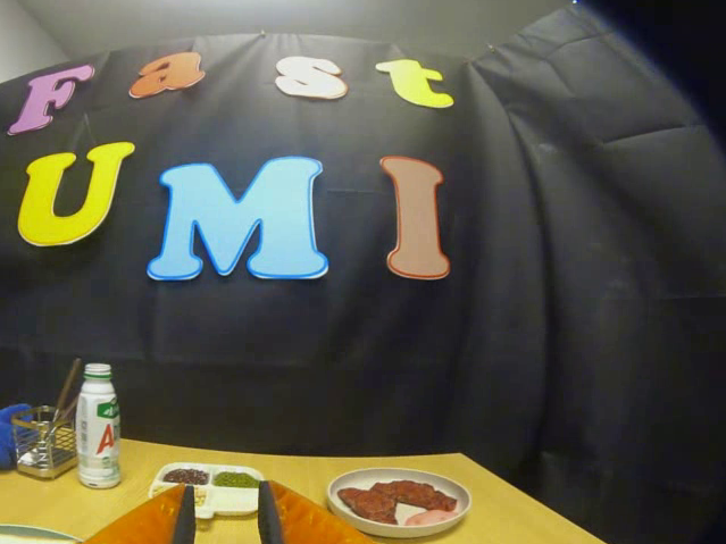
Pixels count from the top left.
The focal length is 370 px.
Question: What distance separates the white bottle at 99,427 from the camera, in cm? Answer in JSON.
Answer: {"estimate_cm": 35.0}

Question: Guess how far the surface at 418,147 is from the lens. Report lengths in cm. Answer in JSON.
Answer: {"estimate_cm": 84.6}

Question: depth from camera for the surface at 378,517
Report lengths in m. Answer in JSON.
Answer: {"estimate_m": 0.367}

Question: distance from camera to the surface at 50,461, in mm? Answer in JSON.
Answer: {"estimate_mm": 314}

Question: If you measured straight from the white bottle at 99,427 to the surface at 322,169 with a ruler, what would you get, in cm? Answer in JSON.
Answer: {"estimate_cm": 68.8}

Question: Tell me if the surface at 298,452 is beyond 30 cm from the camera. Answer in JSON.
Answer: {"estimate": true}

